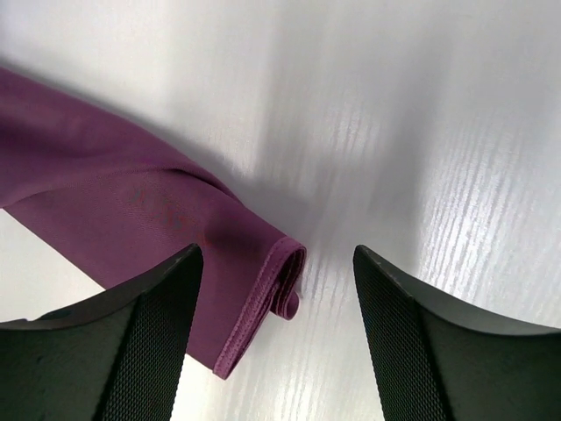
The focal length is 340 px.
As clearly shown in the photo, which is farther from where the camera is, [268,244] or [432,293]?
[268,244]

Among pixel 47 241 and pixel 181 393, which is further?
pixel 181 393

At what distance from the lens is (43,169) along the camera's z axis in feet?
0.597

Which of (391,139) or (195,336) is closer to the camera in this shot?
(391,139)

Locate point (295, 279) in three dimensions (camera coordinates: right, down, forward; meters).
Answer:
(0.007, 0.034, 0.167)

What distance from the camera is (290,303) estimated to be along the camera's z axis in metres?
0.176

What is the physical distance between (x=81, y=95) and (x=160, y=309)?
0.152 metres

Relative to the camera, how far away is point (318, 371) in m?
0.188

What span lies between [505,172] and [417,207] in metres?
0.037

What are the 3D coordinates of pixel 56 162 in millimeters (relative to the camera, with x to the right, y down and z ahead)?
(-120, -25, 181)

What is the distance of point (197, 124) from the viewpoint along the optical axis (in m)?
0.174

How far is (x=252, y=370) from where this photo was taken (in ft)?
0.658

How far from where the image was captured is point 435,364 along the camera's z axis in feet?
0.230

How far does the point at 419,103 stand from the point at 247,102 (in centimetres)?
7.7

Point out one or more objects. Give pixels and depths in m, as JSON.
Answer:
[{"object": "napkin", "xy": [114, 210], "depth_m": 0.179}]

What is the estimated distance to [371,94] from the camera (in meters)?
0.147

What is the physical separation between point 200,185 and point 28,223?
0.369 feet

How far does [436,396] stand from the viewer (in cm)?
7.0
